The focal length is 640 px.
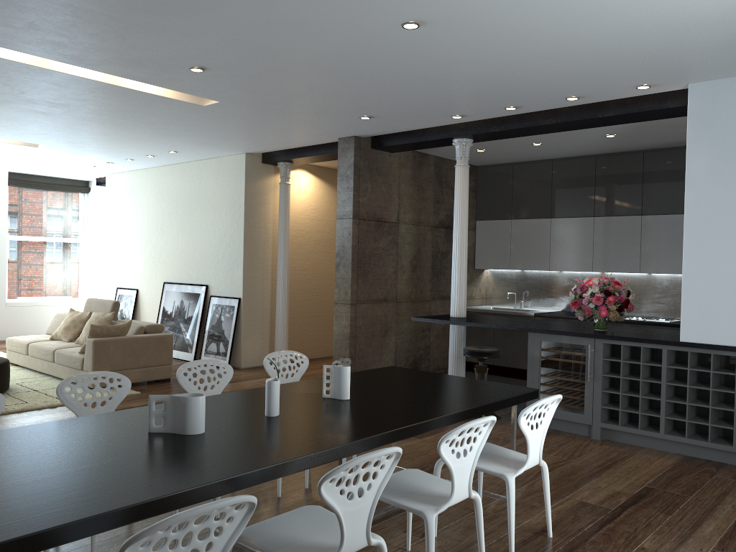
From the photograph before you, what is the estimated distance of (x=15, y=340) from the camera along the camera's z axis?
8540mm

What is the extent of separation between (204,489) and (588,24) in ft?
11.3

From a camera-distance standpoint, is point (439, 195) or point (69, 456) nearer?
point (69, 456)

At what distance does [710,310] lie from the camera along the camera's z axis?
16.3 ft

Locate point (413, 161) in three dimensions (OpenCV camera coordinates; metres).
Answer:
(0.60, -1.50, 8.31)

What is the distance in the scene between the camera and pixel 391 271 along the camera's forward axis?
803 centimetres

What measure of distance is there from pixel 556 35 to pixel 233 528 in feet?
11.7

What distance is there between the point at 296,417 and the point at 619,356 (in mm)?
3666

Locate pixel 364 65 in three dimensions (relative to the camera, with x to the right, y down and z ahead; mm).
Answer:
(-30, -1590, 4806)

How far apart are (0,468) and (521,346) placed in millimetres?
7098

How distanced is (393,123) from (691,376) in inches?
147

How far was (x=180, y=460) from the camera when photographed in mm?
2424

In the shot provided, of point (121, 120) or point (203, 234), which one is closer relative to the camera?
point (121, 120)

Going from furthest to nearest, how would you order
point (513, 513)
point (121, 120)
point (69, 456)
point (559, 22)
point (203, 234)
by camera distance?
point (203, 234), point (121, 120), point (559, 22), point (513, 513), point (69, 456)

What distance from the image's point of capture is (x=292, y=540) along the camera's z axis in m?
2.41

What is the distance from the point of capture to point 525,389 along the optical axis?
402 centimetres

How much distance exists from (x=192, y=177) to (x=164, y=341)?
301 cm

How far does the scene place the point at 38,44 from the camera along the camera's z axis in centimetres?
451

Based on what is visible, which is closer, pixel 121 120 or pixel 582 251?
pixel 121 120

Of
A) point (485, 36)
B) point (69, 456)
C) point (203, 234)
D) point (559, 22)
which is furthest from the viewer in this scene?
point (203, 234)

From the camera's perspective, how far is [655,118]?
5.82m

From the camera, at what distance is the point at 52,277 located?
39.6 ft

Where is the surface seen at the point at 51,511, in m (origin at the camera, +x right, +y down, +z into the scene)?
(-0.95, 0.70, 1.91)
